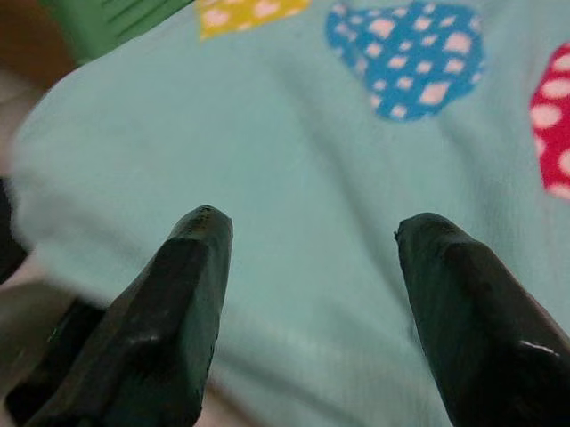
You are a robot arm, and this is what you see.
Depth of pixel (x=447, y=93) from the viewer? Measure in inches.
9.6 inches
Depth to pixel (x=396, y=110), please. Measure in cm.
24.0 centimetres
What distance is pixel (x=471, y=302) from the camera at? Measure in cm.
6.5 centimetres
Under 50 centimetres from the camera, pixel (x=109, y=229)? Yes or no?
yes
